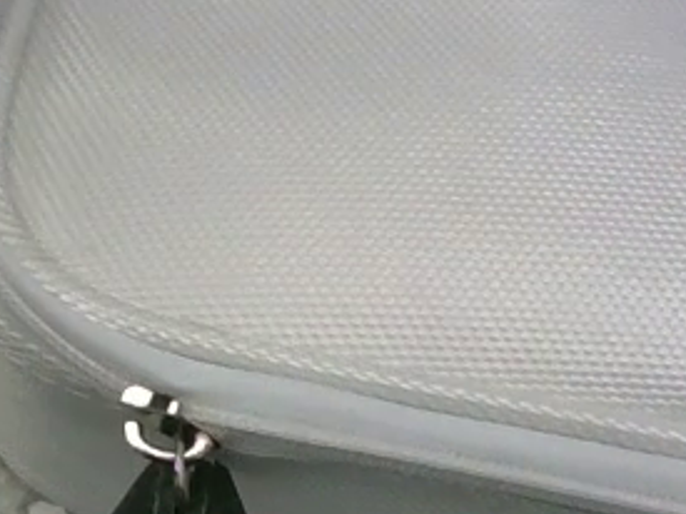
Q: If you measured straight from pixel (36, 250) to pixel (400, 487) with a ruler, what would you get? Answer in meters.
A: Roughly 0.063 m
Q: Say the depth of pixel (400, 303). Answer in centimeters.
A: Roughly 12.8 cm
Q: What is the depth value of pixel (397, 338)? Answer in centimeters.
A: Roughly 12.5 cm
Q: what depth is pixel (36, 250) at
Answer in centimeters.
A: Roughly 12.2 cm
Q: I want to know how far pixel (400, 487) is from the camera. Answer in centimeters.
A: Roughly 14.4 cm
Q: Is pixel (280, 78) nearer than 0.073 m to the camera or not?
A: No
